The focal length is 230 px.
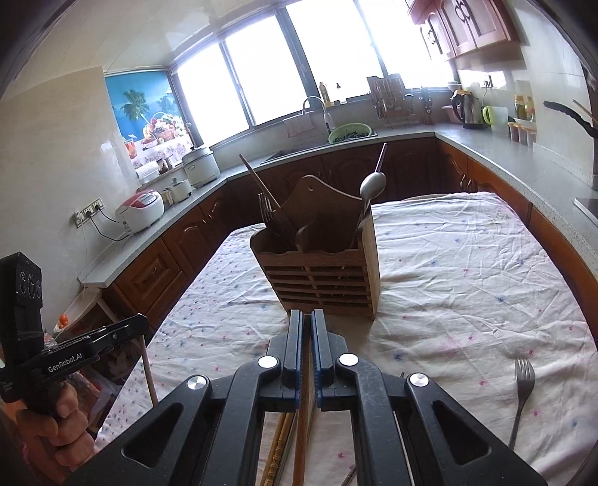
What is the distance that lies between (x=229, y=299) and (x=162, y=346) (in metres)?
0.159

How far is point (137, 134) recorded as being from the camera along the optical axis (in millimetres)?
1287

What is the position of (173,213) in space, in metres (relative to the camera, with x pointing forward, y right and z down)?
(1.089, -0.698, -0.231)

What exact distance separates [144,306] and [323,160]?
1.234 meters

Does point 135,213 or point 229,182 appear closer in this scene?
point 135,213

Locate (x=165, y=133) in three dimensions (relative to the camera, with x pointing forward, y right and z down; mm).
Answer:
(1575, -1233, -1102)

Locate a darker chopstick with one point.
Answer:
[304, 422]

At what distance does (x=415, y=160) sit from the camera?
108.9 cm

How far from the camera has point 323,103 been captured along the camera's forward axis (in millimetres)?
1419

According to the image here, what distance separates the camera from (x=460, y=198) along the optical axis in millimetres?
418

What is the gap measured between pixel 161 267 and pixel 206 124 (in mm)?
1663

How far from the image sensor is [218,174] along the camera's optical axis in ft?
5.276

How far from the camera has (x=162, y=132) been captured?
1529mm

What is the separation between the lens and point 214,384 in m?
0.066

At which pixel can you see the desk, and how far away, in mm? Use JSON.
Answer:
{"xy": [467, 269], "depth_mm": 271}

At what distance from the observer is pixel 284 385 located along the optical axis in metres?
0.071

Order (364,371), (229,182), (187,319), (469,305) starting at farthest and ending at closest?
(229,182) → (187,319) → (469,305) → (364,371)

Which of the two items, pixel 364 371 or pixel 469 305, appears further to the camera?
pixel 469 305

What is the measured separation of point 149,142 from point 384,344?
6.830 ft
